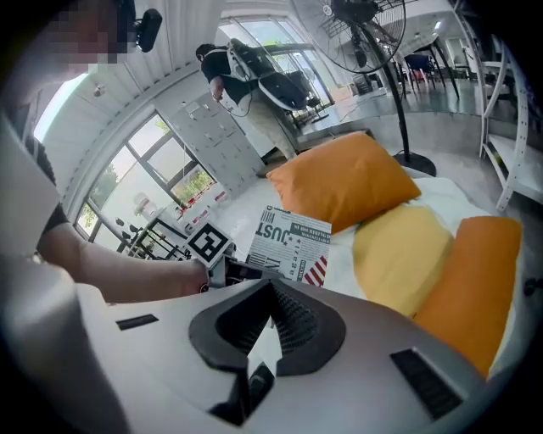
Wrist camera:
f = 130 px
1. Which of pixel 356,164 and the point at 288,242 is the camera farther from?
pixel 356,164
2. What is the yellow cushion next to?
It is next to the orange cushions.
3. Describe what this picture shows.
A wide-angle view past a gripper shows a bright room with orange and yellow cushions, a printed item with bold lettering, a standing fan, and a person with a backpack in the background.
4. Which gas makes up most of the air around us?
Nitrogen
5. the depth at pixel 221,156? (in metres) Roughly is fine. Leave out the unit.
2.1
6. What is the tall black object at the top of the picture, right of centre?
It is a standing fan.
7. Which is the more distant of pixel 264,200 and pixel 167,175?
pixel 167,175
8. Estimate the camera's range to pixel 159,172. (in metres) Roughly is fine. Leave out the unit.
2.3
